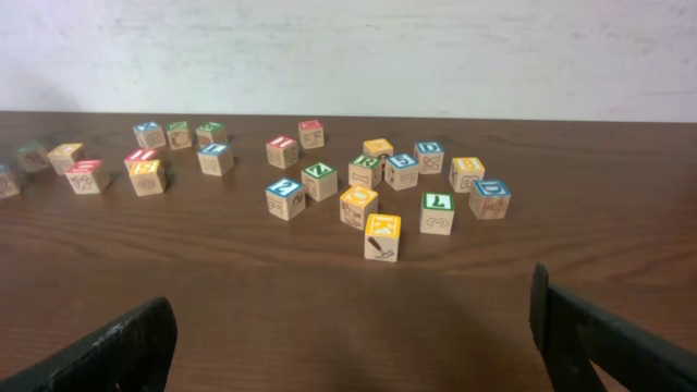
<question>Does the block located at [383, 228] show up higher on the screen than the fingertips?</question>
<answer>Yes.</answer>
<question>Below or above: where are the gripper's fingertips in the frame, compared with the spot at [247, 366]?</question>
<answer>The gripper's fingertips appear above the spot at [247, 366] in the frame.</answer>
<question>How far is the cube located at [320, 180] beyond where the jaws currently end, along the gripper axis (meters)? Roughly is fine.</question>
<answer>Around 0.29 meters forward.</answer>
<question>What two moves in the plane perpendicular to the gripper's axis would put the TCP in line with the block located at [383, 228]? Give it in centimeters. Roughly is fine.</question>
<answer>Shift 3 centimeters right and 9 centimeters down.</answer>
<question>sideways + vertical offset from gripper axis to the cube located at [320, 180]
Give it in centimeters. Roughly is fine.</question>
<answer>You'd move 3 centimeters left and 8 centimeters down.</answer>
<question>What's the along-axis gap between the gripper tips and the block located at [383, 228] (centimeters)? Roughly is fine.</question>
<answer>20 centimeters along the approach axis.</answer>
